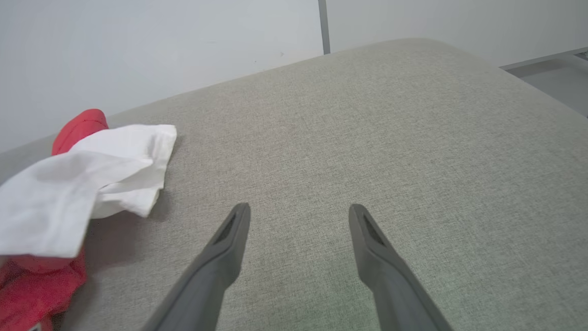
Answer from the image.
**Which has more distance from the camera: the spot at pixel (133, 64) or the spot at pixel (119, 171)?**
The spot at pixel (133, 64), by depth.

**Give the depth of the spot at pixel (268, 216) relative to the camera. No need to be exact.**
The camera is 19 centimetres from the spot at pixel (268, 216).

**how far away is the spot at pixel (506, 140) from the camera in this shot
No need to be exact.**
It's about 21 centimetres away.

**is the camera less than 30 centimetres away from the spot at pixel (302, 230)
Reply YES or NO.**
YES

**What's the camera's distance to the spot at pixel (387, 226)? No need to be exact.**
Its depth is about 17 centimetres.

**How far into the scene is the spot at pixel (448, 114), counting from the camera? No need to be exact.**
That's 24 centimetres.

**Tell me the distance between the spot at pixel (133, 64) and the spot at pixel (387, 226). No need to be exact.**
~60 centimetres

